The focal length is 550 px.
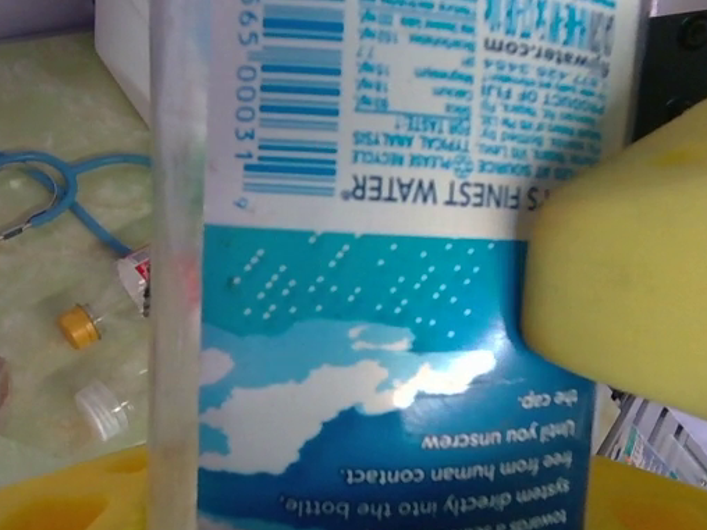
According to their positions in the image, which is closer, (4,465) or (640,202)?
(640,202)

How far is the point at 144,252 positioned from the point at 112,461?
37.5 centimetres

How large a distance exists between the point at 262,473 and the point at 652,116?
10.8 centimetres

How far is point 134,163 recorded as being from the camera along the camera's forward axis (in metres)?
0.52

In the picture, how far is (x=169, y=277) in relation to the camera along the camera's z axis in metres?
0.05

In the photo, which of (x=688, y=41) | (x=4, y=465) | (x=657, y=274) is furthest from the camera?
(x=4, y=465)

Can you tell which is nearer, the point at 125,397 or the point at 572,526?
the point at 572,526

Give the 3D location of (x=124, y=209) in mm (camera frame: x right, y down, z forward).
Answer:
(-210, -51, 495)

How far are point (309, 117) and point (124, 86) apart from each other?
0.57 metres

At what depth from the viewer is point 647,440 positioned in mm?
695

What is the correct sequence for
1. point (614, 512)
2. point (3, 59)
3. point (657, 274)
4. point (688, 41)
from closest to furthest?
point (657, 274), point (614, 512), point (688, 41), point (3, 59)

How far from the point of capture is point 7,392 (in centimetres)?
38.7

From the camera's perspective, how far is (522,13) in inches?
1.94

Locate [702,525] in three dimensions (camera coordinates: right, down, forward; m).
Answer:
(0.041, 0.031, 0.065)

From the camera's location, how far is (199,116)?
52mm

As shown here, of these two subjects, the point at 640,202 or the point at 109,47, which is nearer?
the point at 640,202

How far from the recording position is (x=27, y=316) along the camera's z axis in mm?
417

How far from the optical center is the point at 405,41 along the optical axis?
0.05m

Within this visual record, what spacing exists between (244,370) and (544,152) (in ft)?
0.11

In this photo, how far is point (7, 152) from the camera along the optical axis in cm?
46.6

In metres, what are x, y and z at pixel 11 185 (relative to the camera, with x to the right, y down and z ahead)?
(-0.291, -0.067, 0.455)

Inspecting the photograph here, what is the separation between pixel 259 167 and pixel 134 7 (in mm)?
485

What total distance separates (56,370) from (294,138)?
434 millimetres
